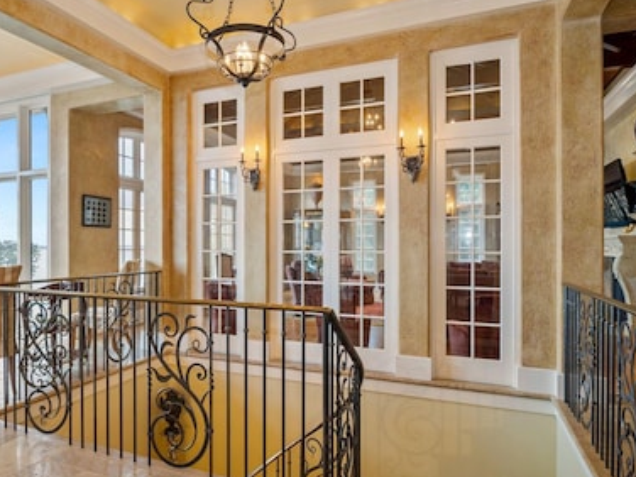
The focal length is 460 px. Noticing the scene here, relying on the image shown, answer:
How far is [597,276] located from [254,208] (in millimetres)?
3239

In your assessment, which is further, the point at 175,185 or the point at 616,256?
the point at 616,256

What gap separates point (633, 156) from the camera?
7231 mm

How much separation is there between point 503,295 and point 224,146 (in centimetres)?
338

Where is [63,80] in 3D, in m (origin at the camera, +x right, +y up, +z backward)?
(-3.39, 2.09, -5.82)

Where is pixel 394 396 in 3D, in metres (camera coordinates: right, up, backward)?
(0.71, -1.53, -4.48)

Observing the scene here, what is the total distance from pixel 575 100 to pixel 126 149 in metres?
6.11

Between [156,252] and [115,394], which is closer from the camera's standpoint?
[115,394]

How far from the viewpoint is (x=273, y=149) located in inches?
204

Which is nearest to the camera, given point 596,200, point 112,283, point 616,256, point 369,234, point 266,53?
point 266,53

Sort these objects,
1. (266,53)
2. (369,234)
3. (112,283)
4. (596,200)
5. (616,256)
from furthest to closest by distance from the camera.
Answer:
(616,256) → (112,283) → (369,234) → (596,200) → (266,53)

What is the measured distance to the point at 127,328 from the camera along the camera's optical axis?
5.17 m

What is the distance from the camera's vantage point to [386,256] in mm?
4757

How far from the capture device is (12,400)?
139 inches

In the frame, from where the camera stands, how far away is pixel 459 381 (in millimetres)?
4492

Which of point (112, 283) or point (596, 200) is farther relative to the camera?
point (112, 283)

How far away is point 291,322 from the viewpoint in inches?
202

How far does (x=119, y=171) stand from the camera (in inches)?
272

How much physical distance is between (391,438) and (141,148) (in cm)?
604

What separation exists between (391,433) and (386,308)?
1.20m

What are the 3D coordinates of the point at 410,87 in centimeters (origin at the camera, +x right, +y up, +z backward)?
(87, 147, -467)

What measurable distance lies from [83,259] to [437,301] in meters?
4.67

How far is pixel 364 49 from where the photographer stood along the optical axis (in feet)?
15.9
